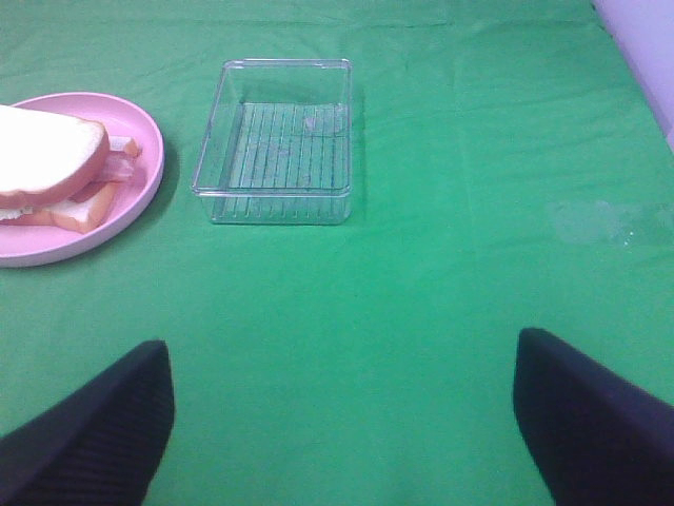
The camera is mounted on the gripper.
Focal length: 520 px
(1) I need the distance between the fingertips and the sandwich.
Options: 0.39 metres | 0.71 metres
Solution: 0.39 metres
(2) Is the plate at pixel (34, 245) to the gripper's left or to its right?
Options: right | left
Solution: left
